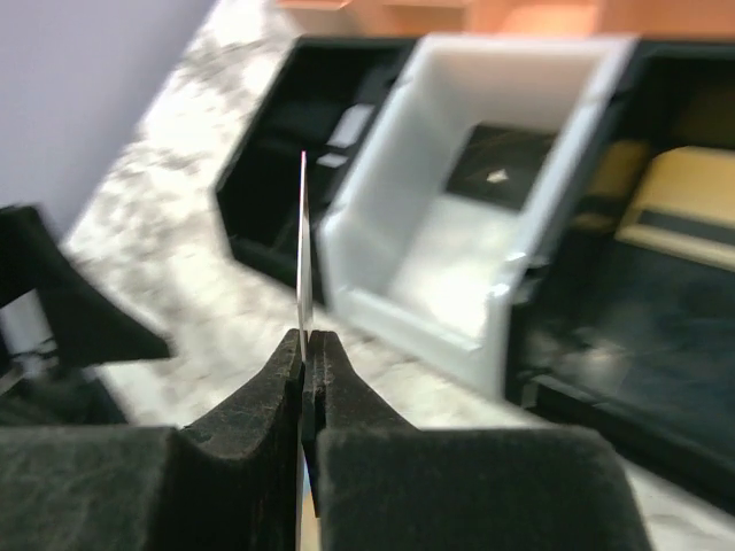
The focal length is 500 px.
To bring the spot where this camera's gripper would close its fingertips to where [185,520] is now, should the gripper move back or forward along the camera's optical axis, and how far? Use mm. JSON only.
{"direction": "back", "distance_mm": 111}

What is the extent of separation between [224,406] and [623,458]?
0.204 metres

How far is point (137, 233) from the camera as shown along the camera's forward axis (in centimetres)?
54.4

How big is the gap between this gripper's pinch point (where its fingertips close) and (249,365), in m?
0.259

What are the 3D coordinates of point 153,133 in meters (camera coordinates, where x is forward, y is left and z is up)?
(0.607, 0.269, 0.178)

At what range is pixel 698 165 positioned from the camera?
0.272 metres

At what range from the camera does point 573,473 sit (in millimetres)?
33

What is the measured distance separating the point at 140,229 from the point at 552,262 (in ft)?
1.533

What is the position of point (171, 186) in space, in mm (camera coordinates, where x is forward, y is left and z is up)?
(543, 219, 100)

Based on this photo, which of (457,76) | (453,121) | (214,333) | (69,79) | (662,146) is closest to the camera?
(662,146)

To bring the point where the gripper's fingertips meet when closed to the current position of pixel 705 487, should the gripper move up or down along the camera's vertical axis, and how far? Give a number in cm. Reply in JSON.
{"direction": "down", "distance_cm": 6.4}

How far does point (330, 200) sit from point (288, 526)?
0.238 metres

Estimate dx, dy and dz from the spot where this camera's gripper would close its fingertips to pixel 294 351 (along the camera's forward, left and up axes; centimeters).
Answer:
(-2.8, 0.1, 0.1)

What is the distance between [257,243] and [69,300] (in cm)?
15.7

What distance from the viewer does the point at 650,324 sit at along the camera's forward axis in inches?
10.28

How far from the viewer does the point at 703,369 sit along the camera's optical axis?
0.799 ft

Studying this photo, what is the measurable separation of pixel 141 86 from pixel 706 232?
66.4 centimetres

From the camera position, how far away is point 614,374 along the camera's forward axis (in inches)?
10.26

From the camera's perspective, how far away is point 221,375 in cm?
40.3

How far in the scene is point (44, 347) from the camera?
0.953ft

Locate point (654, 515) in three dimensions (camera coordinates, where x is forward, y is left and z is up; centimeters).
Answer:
(23.4, -13.1, -11.1)

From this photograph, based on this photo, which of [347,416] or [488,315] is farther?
[488,315]

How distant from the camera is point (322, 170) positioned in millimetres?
418

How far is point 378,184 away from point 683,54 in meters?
0.158

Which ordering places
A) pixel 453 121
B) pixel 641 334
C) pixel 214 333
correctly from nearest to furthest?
pixel 641 334 → pixel 453 121 → pixel 214 333

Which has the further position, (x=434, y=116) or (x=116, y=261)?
(x=116, y=261)

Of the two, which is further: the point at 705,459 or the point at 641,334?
the point at 641,334
